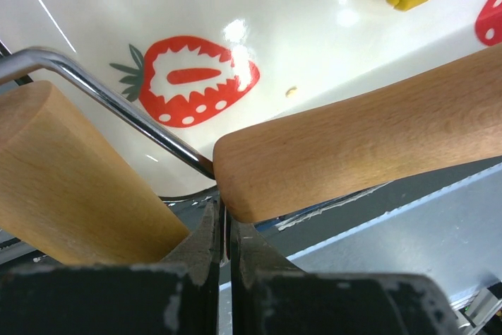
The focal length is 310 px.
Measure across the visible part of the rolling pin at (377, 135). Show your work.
Actual span ≈ 2.4 cm
Edge pixels: (366, 93), (389, 180)
Apparent span = √((389 - 366)² + (180 - 93)²) = 90 px
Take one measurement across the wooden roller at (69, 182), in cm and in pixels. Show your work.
Actual span ≈ 3.8 cm
Edge pixels: (14, 235), (109, 146)
Apparent span = √((109 - 14)² + (235 - 146)²) = 130 px
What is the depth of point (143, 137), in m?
0.164
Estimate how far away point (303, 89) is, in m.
0.172
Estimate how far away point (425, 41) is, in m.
0.176
